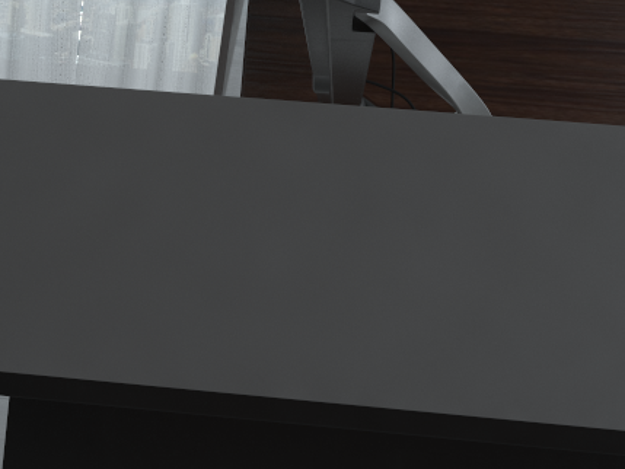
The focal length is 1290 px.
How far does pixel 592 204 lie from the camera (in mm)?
821

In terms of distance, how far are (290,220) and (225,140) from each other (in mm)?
66

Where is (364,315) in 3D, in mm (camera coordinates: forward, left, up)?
(825, -32, -50)

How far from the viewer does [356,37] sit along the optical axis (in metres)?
1.14

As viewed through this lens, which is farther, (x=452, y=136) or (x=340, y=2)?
(x=340, y=2)

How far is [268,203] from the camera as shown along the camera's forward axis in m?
0.83

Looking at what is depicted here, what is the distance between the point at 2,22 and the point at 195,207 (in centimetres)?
334

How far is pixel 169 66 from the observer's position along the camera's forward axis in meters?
3.94

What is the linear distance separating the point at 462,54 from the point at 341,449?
1.34 meters

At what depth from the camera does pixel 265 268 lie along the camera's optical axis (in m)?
0.83

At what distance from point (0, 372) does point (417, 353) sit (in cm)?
26

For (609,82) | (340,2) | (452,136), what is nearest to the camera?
(452,136)

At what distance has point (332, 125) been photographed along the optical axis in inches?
32.4

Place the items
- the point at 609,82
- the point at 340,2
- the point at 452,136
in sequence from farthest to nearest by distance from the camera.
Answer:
1. the point at 609,82
2. the point at 340,2
3. the point at 452,136

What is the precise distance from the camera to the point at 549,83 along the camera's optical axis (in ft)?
7.34

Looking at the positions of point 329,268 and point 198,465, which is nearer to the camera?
point 329,268

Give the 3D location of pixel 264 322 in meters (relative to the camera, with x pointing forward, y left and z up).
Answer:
(0.83, 0.03, -0.05)

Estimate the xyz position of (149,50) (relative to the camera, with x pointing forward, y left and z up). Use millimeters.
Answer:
(3966, 509, 572)

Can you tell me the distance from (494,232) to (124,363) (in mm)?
248

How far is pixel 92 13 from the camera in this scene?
393 cm

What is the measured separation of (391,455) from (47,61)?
3150 millimetres

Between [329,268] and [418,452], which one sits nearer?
[329,268]

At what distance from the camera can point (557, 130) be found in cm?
82
